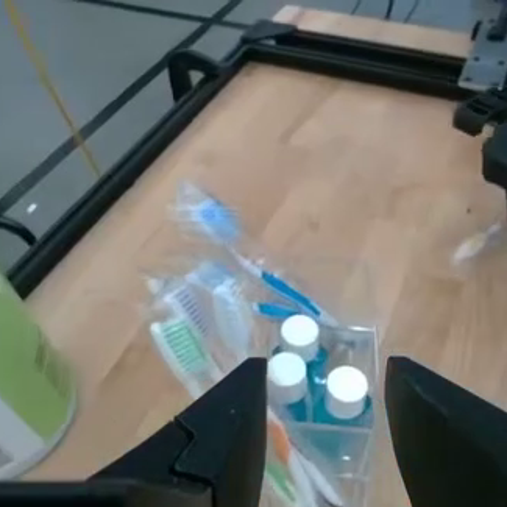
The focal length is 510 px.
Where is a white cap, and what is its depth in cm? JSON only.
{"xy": [347, 381], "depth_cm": 27.2}
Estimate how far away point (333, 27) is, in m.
0.73
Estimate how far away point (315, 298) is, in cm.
43.0
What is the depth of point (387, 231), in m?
0.48
